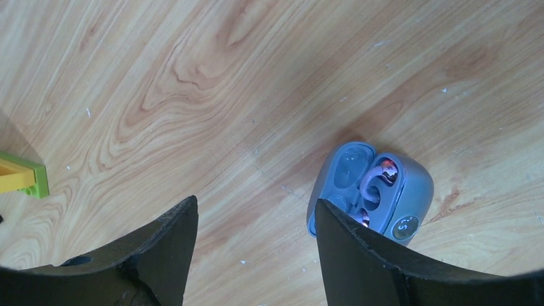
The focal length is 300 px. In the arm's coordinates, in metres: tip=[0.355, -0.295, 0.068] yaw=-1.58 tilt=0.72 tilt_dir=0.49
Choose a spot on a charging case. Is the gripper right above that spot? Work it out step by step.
Charging case: at (403, 198)
Where the gripper would land: (287, 176)
Error right in the image ~ 0.067 m
Error up in the image ~ 0.008 m, ignoring height (the point only appears below the landing spot because of the viewpoint)
Image right, in the arm's axes = (cos(yaw), sin(yaw)) = (cos(-1.58), sin(-1.58)) = (-0.009, -1.000)
Image up, in the arm's axes = (-sin(yaw), cos(yaw)) = (1.000, -0.009)
Move = error right * image right + error up * image up = 0.067 * (-0.009, -1.000) + 0.008 * (1.000, -0.009) = (0.007, -0.067) m
New position = tip + move = (0.355, -0.295) + (0.007, -0.067) = (0.362, -0.362) m
Length of the move = sqrt(0.007**2 + (-0.067)**2) = 0.067 m
Lined up (within 0.02 m)? 0.067 >= 0.02, so no
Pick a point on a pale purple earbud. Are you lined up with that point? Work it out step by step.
Pale purple earbud: at (364, 185)
Where the gripper would land: (287, 176)
Error right in the image ~ 0.049 m
Error up in the image ~ 0.010 m, ignoring height (the point only appears below the landing spot because of the viewpoint)
Image right, in the arm's axes = (cos(yaw), sin(yaw)) = (cos(-1.58), sin(-1.58)) = (-0.009, -1.000)
Image up, in the arm's axes = (-sin(yaw), cos(yaw)) = (1.000, -0.009)
Move = error right * image right + error up * image up = 0.049 * (-0.009, -1.000) + 0.010 * (1.000, -0.009) = (0.010, -0.049) m
New position = tip + move = (0.355, -0.295) + (0.010, -0.049) = (0.365, -0.344) m
Length of the move = sqrt(0.010**2 + (-0.049)**2) = 0.050 m
Lined up (within 0.02 m)? 0.050 >= 0.02, so no
